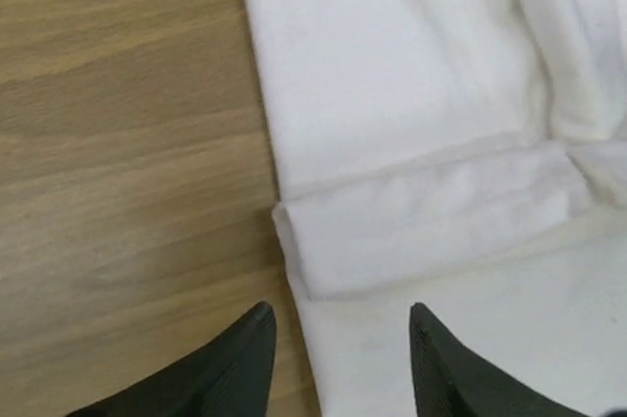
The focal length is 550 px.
The straight-line distance between the gripper tips and the white cloth at pixel (502, 153) is 0.13 metres.
